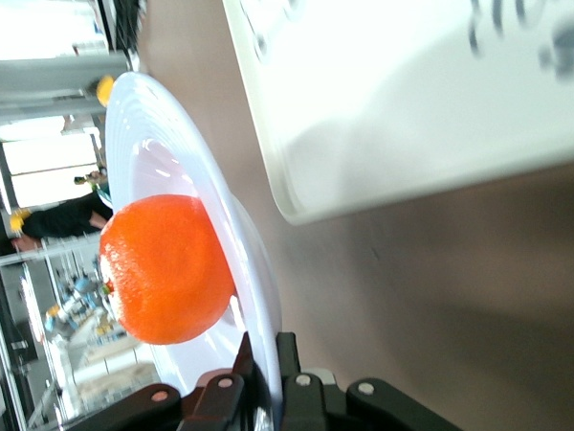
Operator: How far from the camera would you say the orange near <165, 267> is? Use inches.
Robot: 6.2 in
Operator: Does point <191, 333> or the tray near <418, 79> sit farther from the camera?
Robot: the tray near <418, 79>
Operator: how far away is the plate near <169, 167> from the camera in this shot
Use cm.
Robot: 20.2 cm
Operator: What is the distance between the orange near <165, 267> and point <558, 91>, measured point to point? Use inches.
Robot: 6.8 in
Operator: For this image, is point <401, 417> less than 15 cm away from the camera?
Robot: yes
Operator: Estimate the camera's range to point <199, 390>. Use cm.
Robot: 12.3 cm
